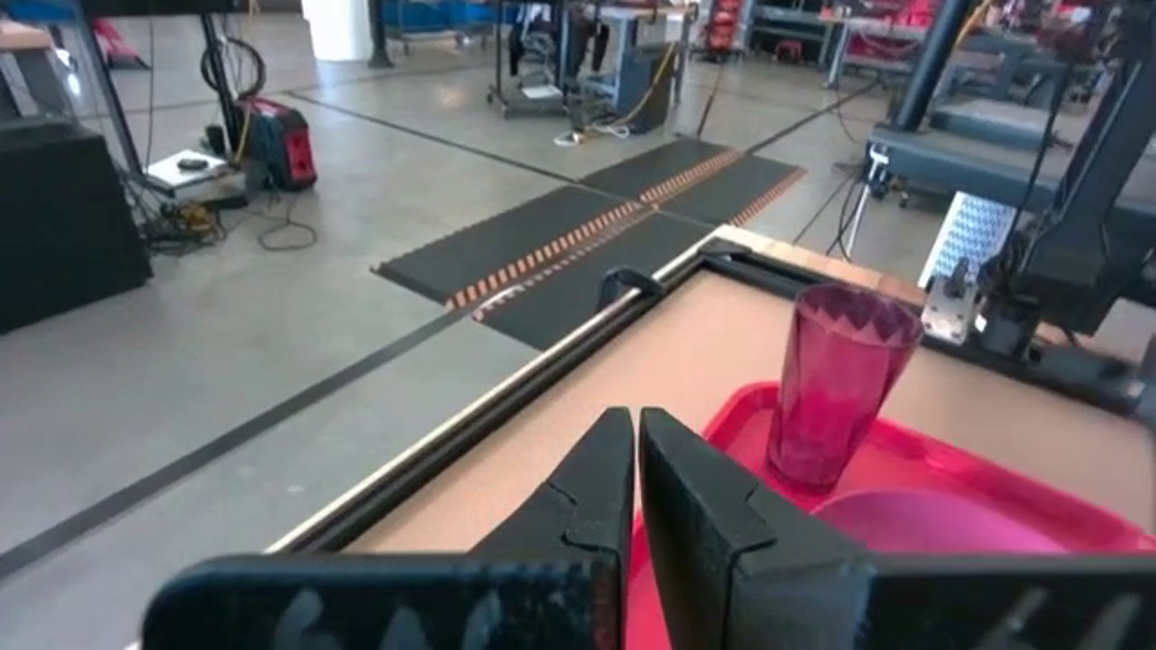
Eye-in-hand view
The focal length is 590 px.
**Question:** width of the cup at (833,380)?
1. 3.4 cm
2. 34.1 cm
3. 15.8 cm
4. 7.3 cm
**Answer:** 4

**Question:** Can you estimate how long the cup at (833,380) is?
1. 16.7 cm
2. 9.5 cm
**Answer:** 1

